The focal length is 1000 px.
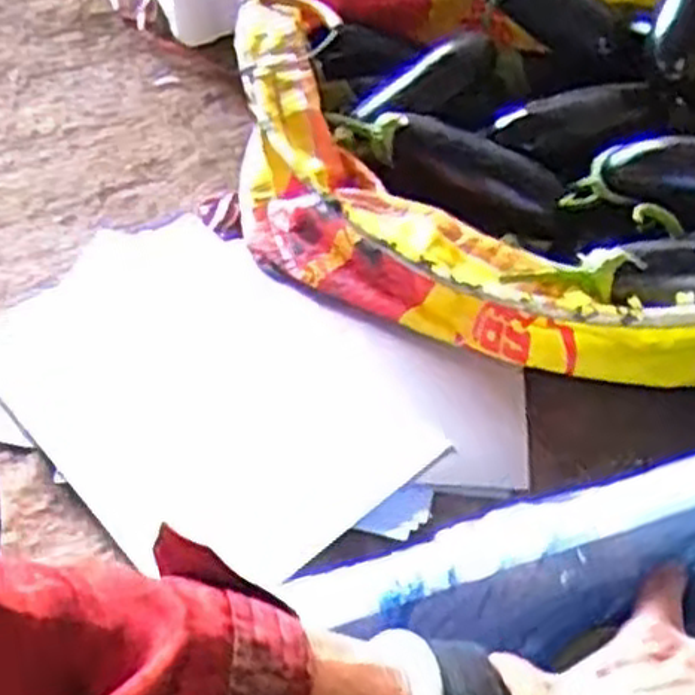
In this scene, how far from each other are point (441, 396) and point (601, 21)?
499 mm

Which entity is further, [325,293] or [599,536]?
[325,293]

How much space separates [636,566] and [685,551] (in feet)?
0.092

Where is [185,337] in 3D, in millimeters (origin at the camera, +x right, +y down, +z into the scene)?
(-153, -10, 962)

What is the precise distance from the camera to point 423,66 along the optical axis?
101.2cm

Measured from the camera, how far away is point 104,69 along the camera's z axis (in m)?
1.178

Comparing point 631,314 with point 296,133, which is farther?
point 296,133

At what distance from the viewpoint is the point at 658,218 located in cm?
84.4

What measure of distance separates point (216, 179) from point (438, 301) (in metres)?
0.322

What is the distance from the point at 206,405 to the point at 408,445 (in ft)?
0.647

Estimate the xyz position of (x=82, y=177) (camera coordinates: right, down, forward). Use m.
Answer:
(-0.281, -0.181, 1.086)

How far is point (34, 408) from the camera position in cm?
95.0

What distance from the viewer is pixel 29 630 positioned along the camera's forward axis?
25.9cm

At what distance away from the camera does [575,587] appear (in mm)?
424

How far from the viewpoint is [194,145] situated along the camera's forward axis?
110.5cm

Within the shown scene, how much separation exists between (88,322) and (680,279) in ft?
1.752

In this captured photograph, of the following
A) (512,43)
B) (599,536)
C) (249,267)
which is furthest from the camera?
(512,43)

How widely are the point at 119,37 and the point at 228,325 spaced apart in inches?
17.89

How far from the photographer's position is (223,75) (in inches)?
45.97

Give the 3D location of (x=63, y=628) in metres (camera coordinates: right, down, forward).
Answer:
(-0.073, 0.073, 0.264)

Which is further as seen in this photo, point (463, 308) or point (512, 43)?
point (512, 43)

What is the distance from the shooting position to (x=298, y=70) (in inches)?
35.82

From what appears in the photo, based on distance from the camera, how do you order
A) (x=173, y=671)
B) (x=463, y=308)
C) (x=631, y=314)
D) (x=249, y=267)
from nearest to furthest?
(x=173, y=671) → (x=631, y=314) → (x=463, y=308) → (x=249, y=267)
